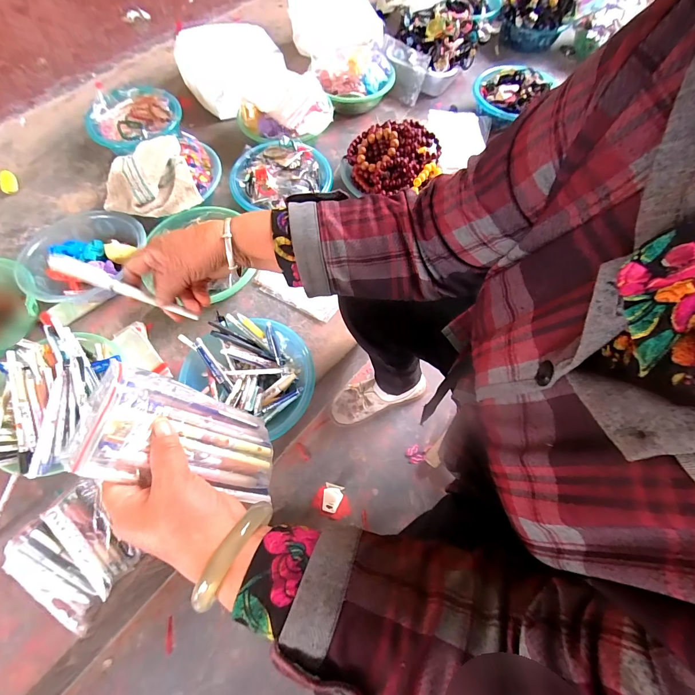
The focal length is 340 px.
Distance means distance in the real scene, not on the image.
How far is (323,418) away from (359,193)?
53.4cm

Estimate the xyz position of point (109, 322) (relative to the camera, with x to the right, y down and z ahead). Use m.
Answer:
(-0.491, -0.051, 0.698)

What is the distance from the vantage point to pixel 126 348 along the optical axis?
2.012 ft

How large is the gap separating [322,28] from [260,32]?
0.679ft

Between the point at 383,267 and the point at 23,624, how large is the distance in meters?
0.730

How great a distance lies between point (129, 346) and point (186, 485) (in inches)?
19.36

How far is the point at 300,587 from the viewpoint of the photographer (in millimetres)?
216

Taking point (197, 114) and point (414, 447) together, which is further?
point (197, 114)

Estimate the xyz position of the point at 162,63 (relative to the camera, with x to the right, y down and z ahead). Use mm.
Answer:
(-629, -963, 1150)

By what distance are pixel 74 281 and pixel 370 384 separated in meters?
0.665

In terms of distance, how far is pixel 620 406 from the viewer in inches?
6.72

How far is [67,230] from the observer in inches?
29.81

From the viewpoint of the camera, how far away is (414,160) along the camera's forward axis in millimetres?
735

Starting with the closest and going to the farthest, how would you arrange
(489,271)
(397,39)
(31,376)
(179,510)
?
(179,510)
(489,271)
(31,376)
(397,39)

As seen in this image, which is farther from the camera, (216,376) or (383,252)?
(216,376)

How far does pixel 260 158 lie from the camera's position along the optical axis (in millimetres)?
777

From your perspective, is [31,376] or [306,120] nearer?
[31,376]

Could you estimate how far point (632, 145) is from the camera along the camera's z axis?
179mm

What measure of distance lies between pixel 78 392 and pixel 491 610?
614 mm

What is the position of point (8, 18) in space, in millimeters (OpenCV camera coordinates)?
(-872, -846, 871)

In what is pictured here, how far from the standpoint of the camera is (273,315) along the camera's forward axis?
0.711 meters

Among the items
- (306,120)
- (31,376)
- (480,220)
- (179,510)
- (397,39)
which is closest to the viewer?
(179,510)

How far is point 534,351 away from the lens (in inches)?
9.62
